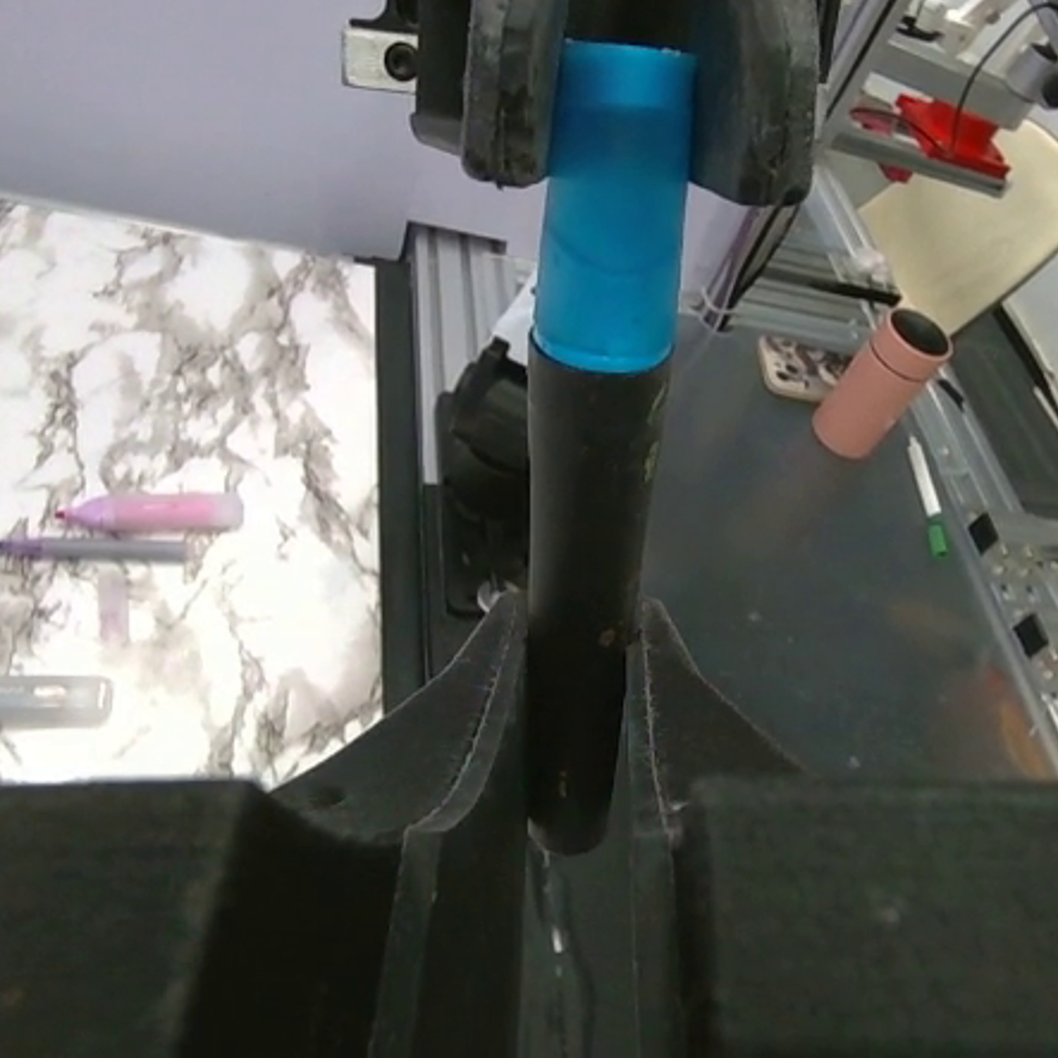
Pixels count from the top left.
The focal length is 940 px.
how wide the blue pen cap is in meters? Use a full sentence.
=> The physical width of the blue pen cap comes out to 0.014 m.
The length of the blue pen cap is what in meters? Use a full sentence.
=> Based on the photo, the length of the blue pen cap is estimated at 0.034 m.
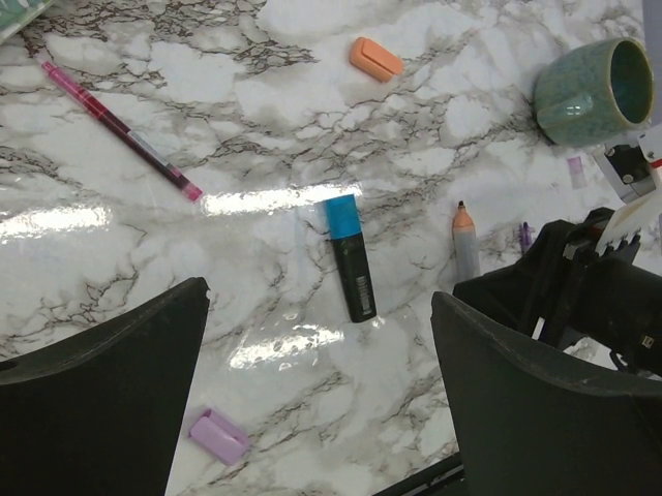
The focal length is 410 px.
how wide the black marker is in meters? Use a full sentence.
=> The physical width of the black marker comes out to 0.026 m.
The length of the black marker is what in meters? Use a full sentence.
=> Based on the photo, the length of the black marker is estimated at 0.103 m.
